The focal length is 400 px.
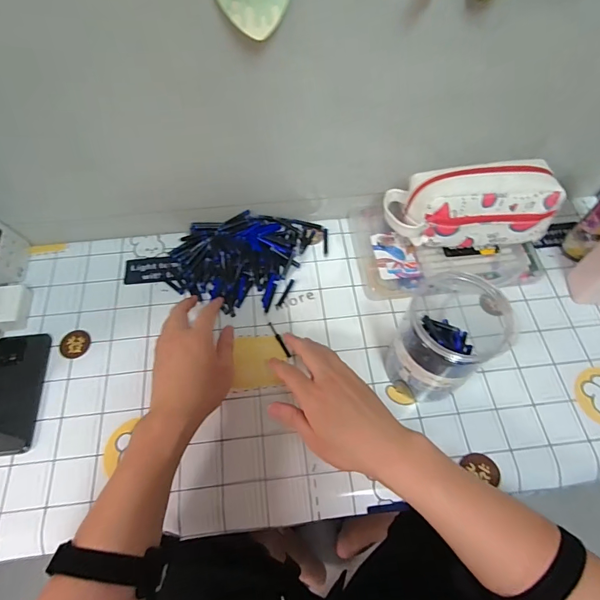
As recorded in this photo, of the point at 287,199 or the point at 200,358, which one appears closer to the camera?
the point at 200,358

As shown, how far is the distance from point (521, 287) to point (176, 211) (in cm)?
53.2

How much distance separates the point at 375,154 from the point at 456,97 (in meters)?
0.138

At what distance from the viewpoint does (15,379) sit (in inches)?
20.00

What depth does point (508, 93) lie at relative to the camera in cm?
53.4

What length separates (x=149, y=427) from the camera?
383mm

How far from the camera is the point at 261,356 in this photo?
536 mm

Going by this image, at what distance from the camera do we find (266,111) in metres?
0.581

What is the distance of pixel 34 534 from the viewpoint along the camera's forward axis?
43.2 centimetres

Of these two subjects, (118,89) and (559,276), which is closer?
(118,89)

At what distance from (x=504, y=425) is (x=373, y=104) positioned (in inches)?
18.63

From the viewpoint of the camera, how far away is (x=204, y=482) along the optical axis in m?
0.456

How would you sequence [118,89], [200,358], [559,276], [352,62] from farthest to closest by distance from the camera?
[559,276] → [352,62] → [118,89] → [200,358]

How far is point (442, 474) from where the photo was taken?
356mm

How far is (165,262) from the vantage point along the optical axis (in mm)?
604

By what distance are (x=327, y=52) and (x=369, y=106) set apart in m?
0.097

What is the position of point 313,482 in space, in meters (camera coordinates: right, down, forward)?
(0.016, 0.209, 0.459)

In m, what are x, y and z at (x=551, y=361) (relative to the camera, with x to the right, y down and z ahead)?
(0.335, 0.082, 0.534)

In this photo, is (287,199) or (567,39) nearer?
(567,39)

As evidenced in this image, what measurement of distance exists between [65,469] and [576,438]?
60.7 centimetres

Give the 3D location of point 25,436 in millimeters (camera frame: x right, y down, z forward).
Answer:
(-326, 163, 479)

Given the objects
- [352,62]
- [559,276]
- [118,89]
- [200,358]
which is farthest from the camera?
[559,276]

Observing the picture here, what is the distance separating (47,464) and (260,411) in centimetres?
25.1
